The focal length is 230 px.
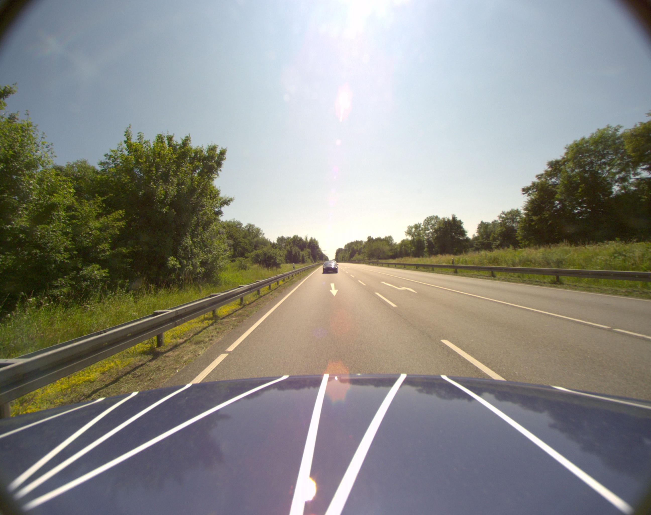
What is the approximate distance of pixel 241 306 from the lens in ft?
26.0

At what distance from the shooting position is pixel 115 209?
315 inches

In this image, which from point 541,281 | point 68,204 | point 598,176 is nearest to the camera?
point 68,204

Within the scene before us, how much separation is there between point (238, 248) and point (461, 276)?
4773 cm

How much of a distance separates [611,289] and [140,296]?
17299 millimetres

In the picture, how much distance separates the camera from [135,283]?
26.9ft

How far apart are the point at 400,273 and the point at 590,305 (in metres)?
15.2

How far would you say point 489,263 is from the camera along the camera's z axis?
19.3 m

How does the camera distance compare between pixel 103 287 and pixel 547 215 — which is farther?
pixel 547 215

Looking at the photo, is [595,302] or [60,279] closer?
[60,279]

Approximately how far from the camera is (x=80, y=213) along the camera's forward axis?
673cm

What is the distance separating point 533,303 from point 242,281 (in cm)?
1487

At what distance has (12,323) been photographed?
15.3 feet

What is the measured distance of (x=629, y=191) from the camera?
18.0 meters

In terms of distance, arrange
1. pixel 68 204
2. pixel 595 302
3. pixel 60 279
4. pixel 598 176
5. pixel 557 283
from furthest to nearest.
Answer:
pixel 598 176, pixel 557 283, pixel 595 302, pixel 60 279, pixel 68 204

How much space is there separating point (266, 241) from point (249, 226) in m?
9.07

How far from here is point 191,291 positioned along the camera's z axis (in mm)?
10226

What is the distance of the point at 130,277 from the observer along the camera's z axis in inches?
320

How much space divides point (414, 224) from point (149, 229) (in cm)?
8074

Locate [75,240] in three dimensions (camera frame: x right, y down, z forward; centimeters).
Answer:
(-682, -53, 620)

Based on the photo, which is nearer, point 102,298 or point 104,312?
point 104,312

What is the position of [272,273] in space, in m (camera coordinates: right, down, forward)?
(-5.23, 1.32, 21.88)

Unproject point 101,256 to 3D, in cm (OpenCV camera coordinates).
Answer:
(-707, -13, 716)
